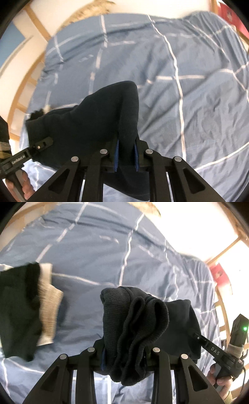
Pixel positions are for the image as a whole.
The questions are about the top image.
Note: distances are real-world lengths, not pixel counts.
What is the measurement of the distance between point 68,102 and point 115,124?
0.315 m

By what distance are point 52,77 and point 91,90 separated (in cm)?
41.5

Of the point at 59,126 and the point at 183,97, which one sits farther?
the point at 183,97

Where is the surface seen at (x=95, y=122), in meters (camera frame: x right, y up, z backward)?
(-0.044, -0.023, -0.134)

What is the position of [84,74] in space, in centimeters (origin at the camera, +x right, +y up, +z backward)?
(-17.7, 14.2, -37.0)

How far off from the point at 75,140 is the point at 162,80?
279 millimetres

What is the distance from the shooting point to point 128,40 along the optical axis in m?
0.402

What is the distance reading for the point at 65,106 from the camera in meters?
0.344

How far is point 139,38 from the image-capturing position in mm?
399

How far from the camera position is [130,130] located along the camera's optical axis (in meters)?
0.100

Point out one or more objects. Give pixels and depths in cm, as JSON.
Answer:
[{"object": "bedspread", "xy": [187, 77], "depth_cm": 25.9}]

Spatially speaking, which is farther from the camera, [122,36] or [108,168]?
[122,36]

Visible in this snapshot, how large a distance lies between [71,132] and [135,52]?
13.70 inches

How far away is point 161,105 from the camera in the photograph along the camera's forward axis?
0.249 metres

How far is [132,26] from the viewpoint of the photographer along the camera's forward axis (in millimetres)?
446

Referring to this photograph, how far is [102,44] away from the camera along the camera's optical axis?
0.449 meters

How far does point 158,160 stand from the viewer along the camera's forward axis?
0.062m

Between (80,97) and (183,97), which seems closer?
(183,97)
